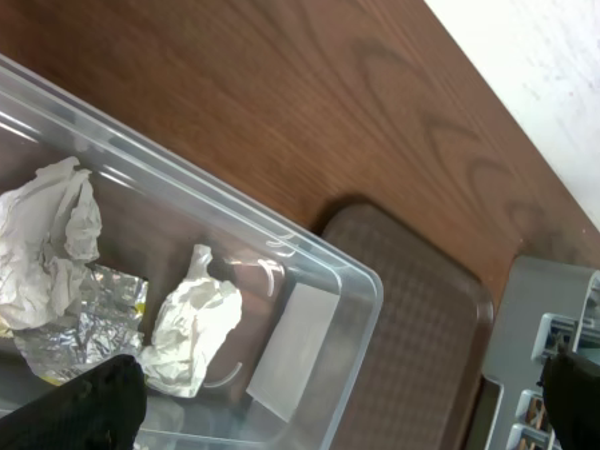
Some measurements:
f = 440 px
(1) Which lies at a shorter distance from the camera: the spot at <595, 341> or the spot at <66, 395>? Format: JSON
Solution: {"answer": "spot at <66, 395>"}
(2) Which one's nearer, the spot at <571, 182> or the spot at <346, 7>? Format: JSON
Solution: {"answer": "spot at <346, 7>"}
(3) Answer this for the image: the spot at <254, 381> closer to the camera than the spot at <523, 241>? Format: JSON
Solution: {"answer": true}
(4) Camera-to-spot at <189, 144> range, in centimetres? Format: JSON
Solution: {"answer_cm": 30.9}
